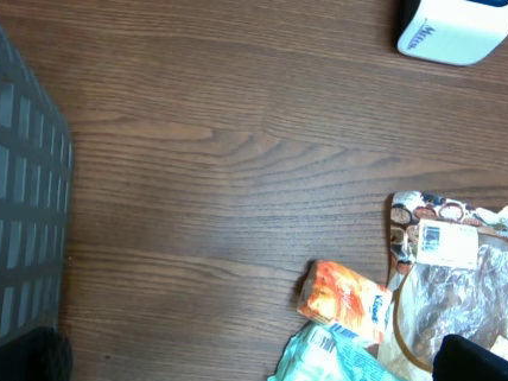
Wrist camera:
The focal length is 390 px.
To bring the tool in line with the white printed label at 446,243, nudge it right.
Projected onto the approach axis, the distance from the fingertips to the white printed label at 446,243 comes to nine inches.
